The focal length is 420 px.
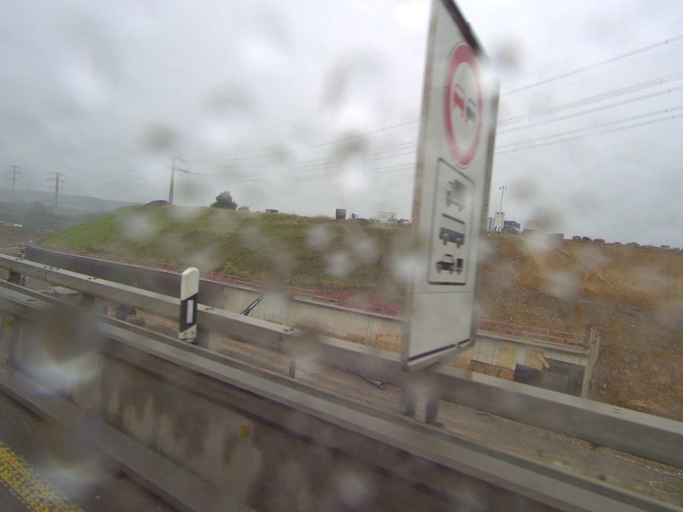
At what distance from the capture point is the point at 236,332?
4928cm

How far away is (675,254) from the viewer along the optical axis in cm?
4732

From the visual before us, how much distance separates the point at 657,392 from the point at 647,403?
107 inches

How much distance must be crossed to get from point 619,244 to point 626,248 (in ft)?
3.14

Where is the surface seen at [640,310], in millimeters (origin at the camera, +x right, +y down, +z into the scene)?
(31921, 5599, 43293)

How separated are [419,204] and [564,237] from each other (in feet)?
191

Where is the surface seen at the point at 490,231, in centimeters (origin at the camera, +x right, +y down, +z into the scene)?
(110, -18, 307)

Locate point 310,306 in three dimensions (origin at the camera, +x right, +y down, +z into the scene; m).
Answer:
(-3.56, 5.59, 48.53)

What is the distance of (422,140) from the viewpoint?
7.97 ft

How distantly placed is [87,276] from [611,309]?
49173mm

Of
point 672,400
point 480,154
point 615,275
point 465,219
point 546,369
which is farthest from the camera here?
point 615,275

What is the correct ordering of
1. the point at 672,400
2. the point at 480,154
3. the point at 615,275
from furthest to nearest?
the point at 615,275 → the point at 672,400 → the point at 480,154

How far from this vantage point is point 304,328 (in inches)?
1901

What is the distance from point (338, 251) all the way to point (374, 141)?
189 feet

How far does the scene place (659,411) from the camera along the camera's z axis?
32.1m

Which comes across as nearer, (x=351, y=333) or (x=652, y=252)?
(x=351, y=333)

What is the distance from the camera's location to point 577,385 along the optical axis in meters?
30.7

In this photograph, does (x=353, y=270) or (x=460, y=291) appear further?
(x=353, y=270)

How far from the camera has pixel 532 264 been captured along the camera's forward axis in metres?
43.9

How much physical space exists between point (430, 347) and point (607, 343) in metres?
17.2

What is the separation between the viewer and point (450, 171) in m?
2.49

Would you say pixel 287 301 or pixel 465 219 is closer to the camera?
pixel 465 219

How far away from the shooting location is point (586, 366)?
30.6m
